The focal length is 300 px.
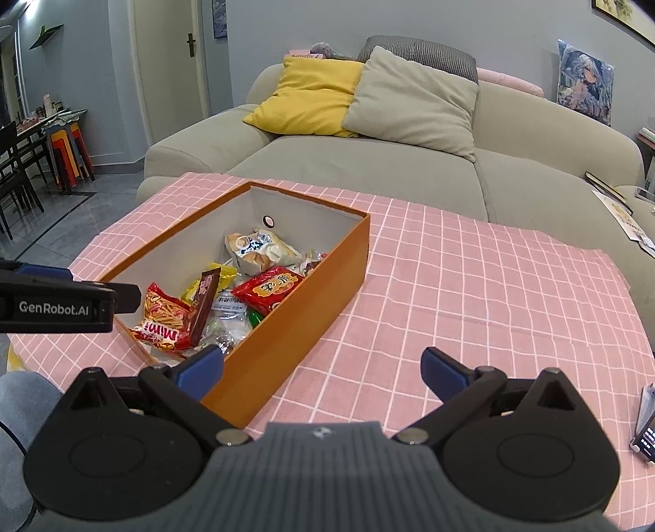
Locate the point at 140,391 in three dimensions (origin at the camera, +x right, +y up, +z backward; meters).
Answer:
(-0.056, -0.035, -0.076)

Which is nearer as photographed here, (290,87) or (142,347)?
(142,347)

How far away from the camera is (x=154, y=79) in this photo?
1855mm

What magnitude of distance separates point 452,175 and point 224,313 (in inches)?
27.63

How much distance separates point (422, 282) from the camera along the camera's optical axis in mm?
457

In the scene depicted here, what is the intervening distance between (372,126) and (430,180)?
0.313 m

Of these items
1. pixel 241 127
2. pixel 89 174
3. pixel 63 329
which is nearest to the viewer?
pixel 63 329

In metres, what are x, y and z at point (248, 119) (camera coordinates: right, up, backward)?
(-0.281, 0.583, -1.010)

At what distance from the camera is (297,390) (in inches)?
12.98

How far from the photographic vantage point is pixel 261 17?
3.699 feet

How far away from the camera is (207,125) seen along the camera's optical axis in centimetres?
96.1

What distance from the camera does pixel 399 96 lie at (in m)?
0.889

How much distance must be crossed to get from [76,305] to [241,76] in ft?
5.677

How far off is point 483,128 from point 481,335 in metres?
0.993

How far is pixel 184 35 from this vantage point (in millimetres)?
1911

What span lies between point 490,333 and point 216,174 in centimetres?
76.2

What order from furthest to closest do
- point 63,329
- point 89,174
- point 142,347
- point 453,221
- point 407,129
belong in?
point 89,174 → point 407,129 → point 453,221 → point 142,347 → point 63,329

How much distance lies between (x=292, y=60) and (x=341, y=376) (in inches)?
49.83

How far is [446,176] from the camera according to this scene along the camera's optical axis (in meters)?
0.762

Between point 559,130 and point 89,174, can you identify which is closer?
point 559,130

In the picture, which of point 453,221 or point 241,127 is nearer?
point 453,221

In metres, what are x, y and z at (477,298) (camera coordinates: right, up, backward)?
(0.235, -0.033, -0.428)

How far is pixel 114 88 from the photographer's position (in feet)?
5.051
